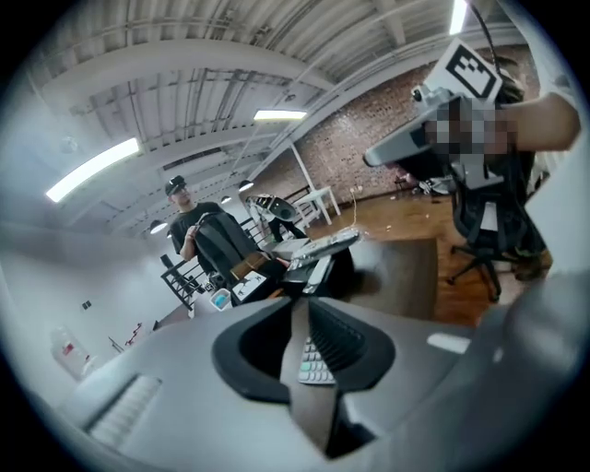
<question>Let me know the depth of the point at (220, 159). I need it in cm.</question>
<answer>296 centimeters</answer>
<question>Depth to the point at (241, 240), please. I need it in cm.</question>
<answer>82 centimeters</answer>
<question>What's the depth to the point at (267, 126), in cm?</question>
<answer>299 centimeters</answer>
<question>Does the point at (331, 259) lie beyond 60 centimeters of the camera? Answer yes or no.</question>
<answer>No</answer>
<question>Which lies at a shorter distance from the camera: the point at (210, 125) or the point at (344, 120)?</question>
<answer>The point at (210, 125)</answer>
